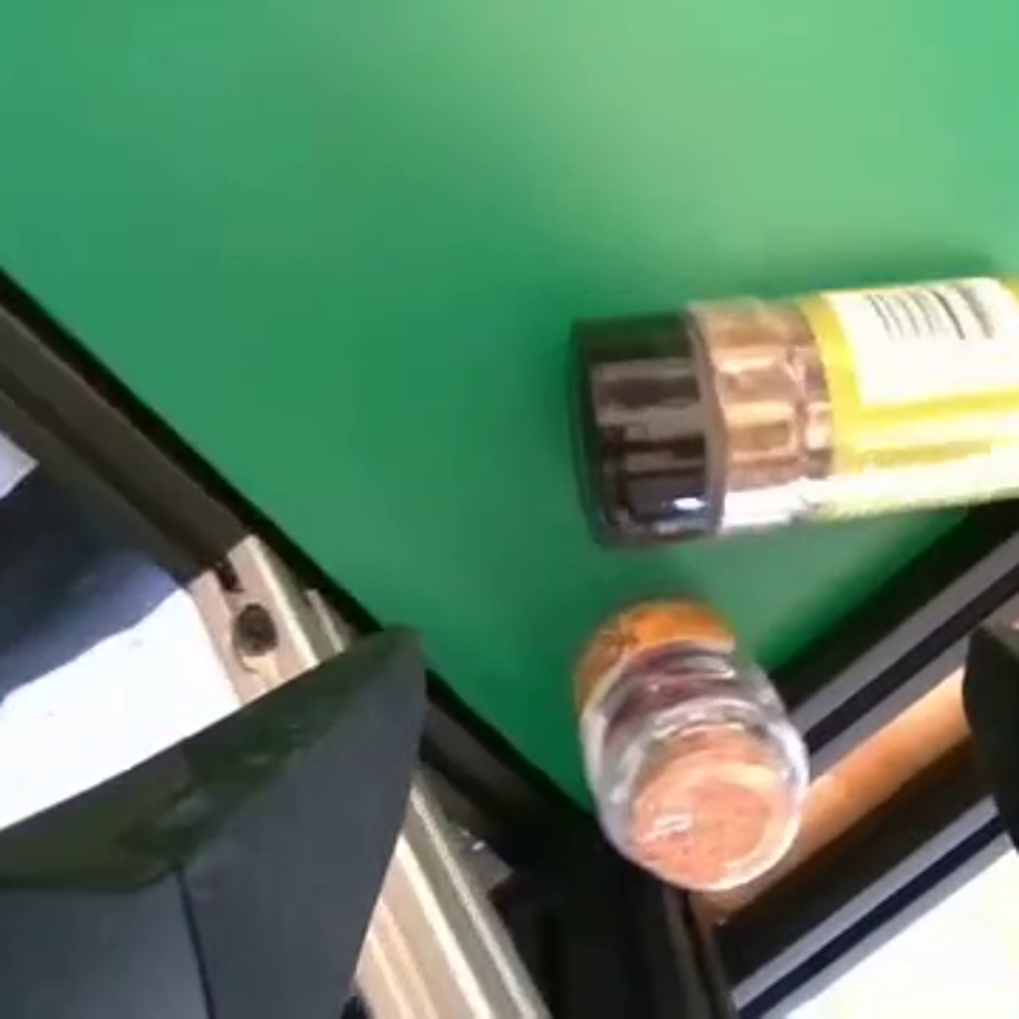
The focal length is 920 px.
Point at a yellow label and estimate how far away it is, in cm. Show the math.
Pixel: (856, 400)
Endpoints: (929, 285), (950, 502)
Size in pixels = sqrt((950 - 929)**2 + (502 - 285)**2) = 218 px
Physical size ~ 4.4 cm
Distance = focal length * physical size / size in pixels = 920 * 4.4 / 218 = 18.6 cm
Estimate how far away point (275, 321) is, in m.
0.19
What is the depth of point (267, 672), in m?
0.19
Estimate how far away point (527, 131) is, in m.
0.18
